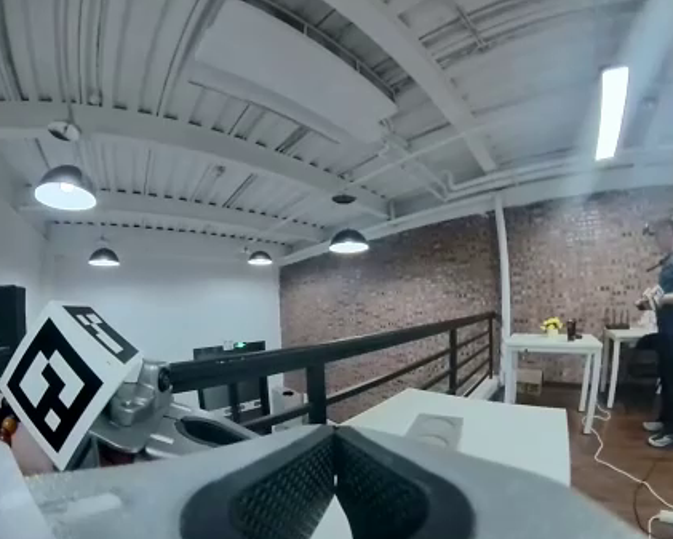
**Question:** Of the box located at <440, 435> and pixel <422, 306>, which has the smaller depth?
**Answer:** The box located at <440, 435>

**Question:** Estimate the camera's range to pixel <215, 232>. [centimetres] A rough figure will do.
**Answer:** 465 cm

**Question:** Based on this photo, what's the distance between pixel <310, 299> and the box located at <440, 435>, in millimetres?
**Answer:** 4671 mm

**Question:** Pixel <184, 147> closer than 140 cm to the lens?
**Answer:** No

